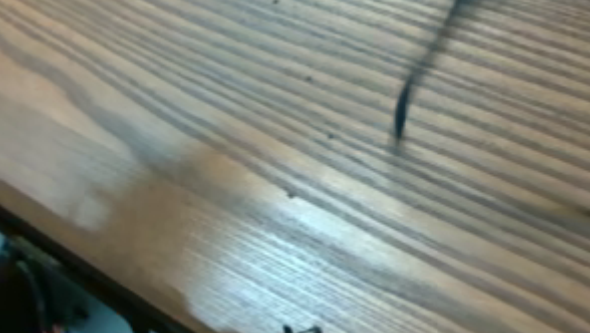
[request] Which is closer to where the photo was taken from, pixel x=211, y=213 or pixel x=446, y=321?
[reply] pixel x=446, y=321
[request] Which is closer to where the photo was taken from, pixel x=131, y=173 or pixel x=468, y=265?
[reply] pixel x=468, y=265
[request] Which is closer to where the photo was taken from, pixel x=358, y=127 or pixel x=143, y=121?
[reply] pixel x=358, y=127
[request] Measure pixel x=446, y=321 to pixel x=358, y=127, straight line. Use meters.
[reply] 0.101 metres
